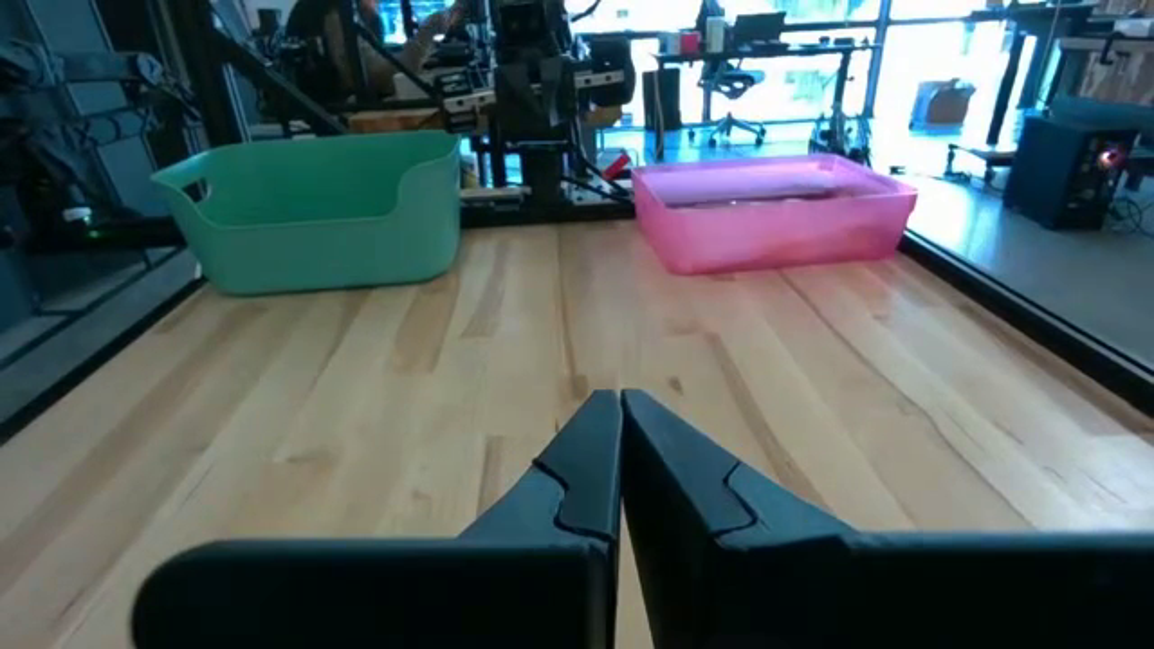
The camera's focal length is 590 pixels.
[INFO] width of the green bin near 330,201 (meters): 0.251
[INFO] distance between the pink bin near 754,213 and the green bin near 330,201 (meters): 0.476
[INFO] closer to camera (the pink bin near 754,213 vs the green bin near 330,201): pink bin
